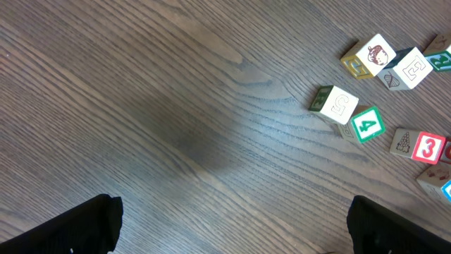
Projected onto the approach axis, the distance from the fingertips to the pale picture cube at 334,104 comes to 0.142 m.
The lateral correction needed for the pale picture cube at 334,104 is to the right.
